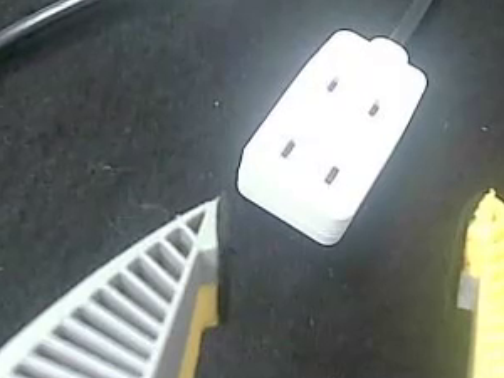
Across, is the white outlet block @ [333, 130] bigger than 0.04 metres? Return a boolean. false
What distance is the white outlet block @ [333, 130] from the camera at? 0.180 metres
